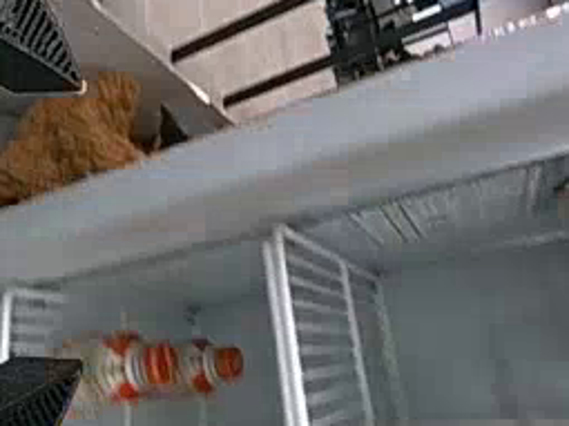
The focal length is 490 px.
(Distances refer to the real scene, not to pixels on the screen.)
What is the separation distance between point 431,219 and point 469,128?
17.5cm

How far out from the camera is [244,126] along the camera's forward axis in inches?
12.58

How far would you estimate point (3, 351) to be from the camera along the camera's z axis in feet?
1.384

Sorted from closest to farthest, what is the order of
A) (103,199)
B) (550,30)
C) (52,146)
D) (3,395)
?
(3,395) < (550,30) < (103,199) < (52,146)

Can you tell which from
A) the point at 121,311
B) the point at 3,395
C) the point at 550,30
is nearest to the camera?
the point at 3,395

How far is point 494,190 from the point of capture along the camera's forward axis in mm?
382

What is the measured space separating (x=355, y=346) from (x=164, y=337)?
0.954ft

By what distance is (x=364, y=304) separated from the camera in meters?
0.557

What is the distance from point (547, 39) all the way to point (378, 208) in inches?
6.33

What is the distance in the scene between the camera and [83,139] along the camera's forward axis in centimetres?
112.8

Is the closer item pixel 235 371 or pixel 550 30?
pixel 550 30

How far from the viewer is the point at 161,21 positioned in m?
1.376

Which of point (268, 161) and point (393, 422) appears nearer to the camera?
point (268, 161)

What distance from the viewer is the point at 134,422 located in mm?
568

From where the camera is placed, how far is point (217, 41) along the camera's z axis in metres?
1.358

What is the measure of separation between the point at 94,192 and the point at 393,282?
1.360 feet

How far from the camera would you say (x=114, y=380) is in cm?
42.1

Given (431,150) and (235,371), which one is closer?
(431,150)

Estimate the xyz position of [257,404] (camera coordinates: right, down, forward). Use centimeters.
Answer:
(-3.9, 27.1, 67.8)

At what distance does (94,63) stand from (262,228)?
1.087 metres

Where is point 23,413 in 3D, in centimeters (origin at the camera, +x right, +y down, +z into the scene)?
(-7.0, 5.4, 12.5)

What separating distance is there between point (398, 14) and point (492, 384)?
4.929m

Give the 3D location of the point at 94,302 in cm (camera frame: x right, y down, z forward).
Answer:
(-22.0, 10.4, 54.8)
